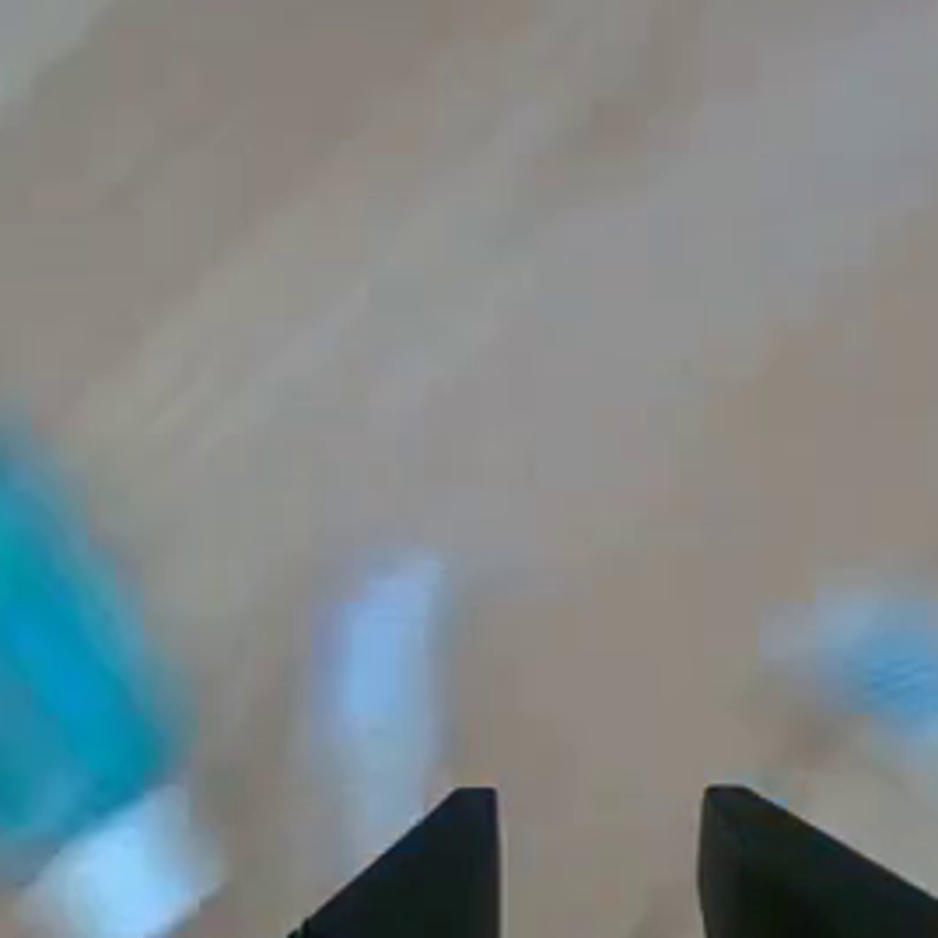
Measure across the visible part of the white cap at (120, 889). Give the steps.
True size ≈ 3.1 cm
Edges: (47, 937), (200, 838)
Size in pixels = sqrt((200 - 47)^2 + (937 - 838)^2) = 182 px
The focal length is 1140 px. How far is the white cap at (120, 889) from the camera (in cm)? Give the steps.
Distance from the camera = focal length * true size / size in pixels = 1140 * 3.1 / 182 = 19.4 cm
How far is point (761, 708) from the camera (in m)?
0.213
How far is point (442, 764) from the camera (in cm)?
20.6
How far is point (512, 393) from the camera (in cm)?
21.2
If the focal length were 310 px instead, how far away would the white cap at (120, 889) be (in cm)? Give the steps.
Distance from the camera = focal length * true size / size in pixels = 310 * 3.1 / 182 = 5.3 cm
